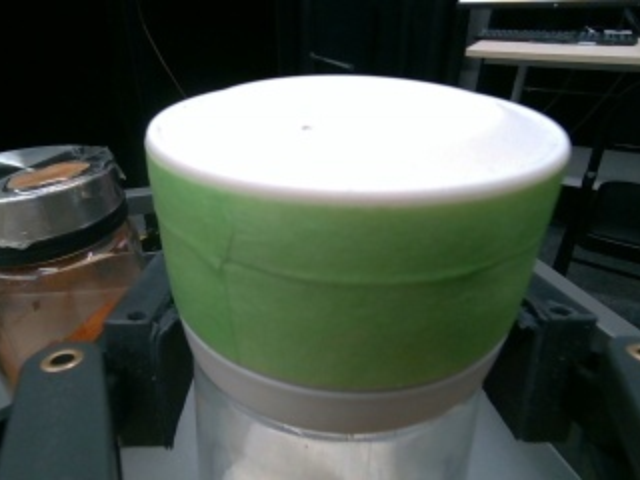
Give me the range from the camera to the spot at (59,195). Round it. about 4 inches
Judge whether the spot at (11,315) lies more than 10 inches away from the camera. no
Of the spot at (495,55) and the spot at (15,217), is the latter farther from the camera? no
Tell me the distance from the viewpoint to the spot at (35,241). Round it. about 4 inches
